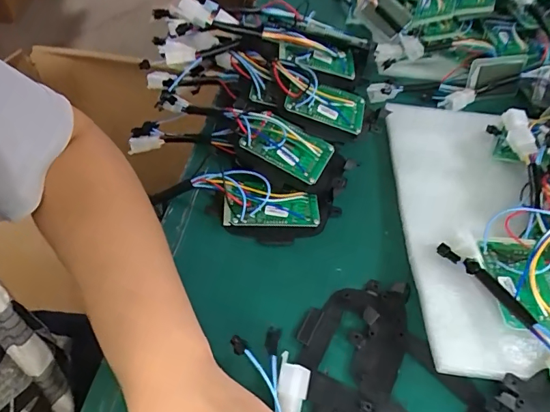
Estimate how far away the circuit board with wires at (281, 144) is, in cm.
38.4
